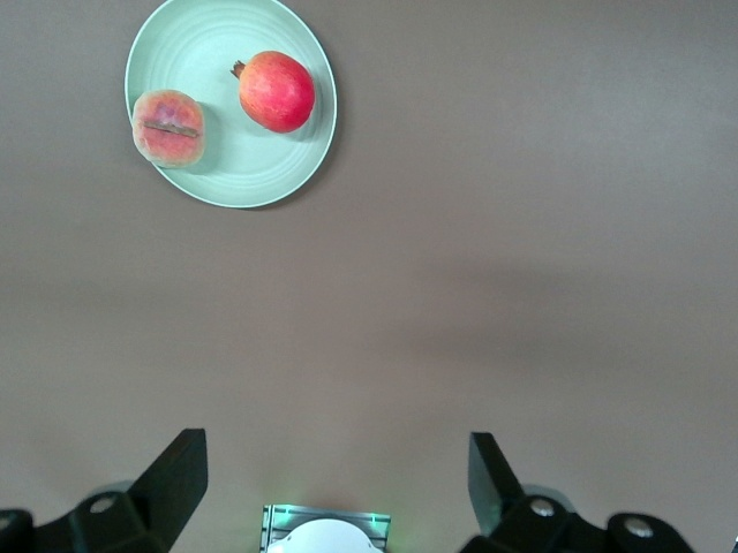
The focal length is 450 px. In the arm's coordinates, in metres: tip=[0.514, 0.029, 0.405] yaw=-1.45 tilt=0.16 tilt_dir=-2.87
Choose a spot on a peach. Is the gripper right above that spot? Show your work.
Peach: pixel (167, 118)
Spot straight below the gripper: (351, 237)
Gap right in the picture ≈ -0.181 m
Gap up in the picture ≈ 0.138 m
Picture right, in the arm's axes = (cos(yaw), sin(yaw)) = (cos(-1.45), sin(-1.45)) = (0.121, -0.993)
Picture up, in the arm's axes = (-sin(yaw), cos(yaw)) = (0.993, 0.121)
Move = gap right · picture right + gap up · picture up = -0.181 · (0.121, -0.993) + 0.138 · (0.993, 0.121) = (0.115, 0.196) m
New position = tip + move = (0.514, 0.029) + (0.115, 0.196) = (0.629, 0.225) m
Distance to move = √(0.115² + 0.196²) = 0.227 m
Lined up (within 0.02 m)? 0.227 ≥ 0.02, so no
